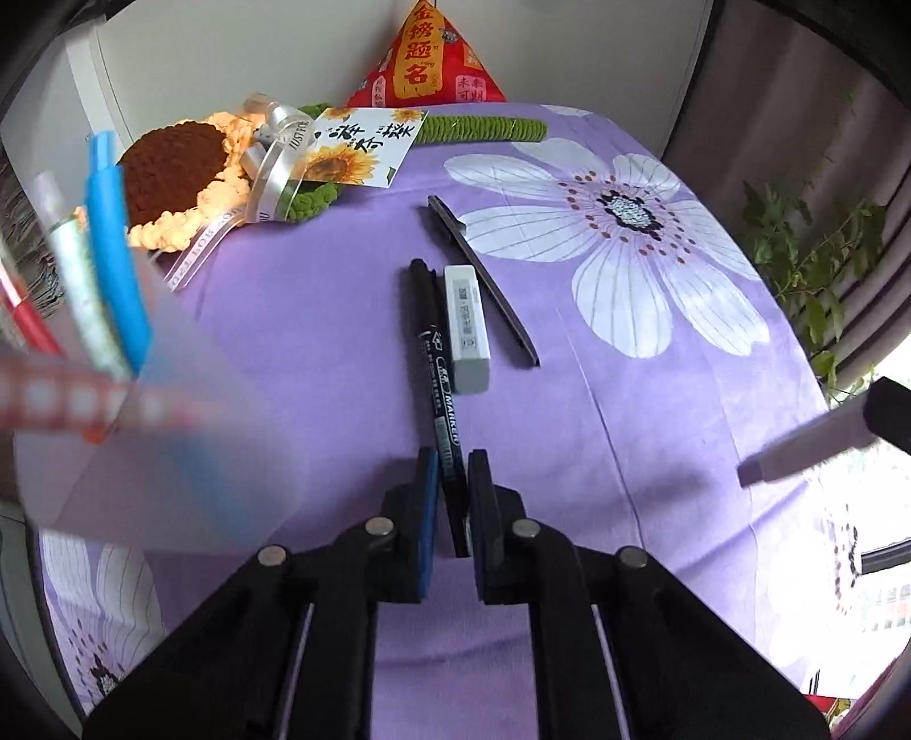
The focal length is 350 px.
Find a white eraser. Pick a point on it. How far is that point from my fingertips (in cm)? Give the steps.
Where the fingertips would meet: pixel (456, 462), depth ~ 13.1 cm
White eraser: pixel (467, 331), depth ~ 14.9 cm
Forward = object depth - fingertip depth = 14.9 - 13.1 = 1.8 cm
Right of the fingertips ~ 0.5 cm
Down from the fingertips ~ -5.2 cm
Straight-line distance = sqrt(forward**2 + right**2 + down**2) = sqrt(1.8**2 + 0.5**2 + (-5.2)**2) = 5.5 cm
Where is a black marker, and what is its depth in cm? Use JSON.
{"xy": [436, 365], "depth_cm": 14.3}
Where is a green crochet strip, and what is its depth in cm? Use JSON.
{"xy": [484, 128], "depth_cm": 23.8}
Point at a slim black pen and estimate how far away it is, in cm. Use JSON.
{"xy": [484, 279], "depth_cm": 17.1}
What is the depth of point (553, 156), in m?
0.245
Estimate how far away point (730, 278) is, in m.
0.195
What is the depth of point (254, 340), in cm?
15.5
